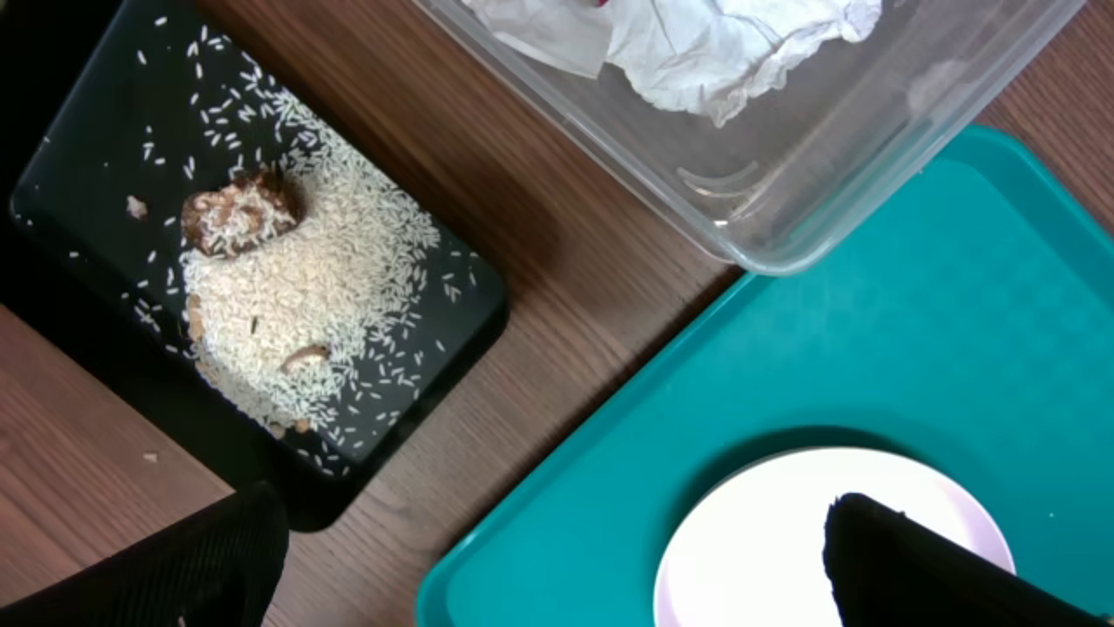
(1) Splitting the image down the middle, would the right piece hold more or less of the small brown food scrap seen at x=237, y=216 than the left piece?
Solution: less
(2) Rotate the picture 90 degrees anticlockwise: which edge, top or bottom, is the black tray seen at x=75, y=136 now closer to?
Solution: bottom
